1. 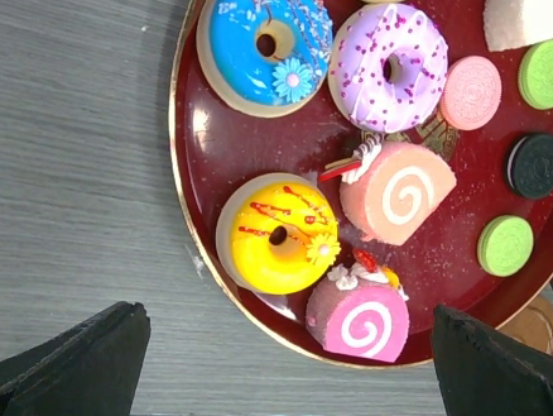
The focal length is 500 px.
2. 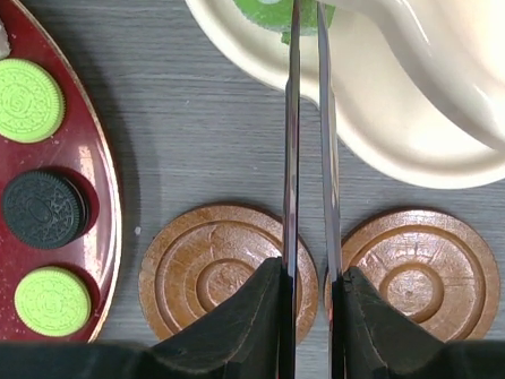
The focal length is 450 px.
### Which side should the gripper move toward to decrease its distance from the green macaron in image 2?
left

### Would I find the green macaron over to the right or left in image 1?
right

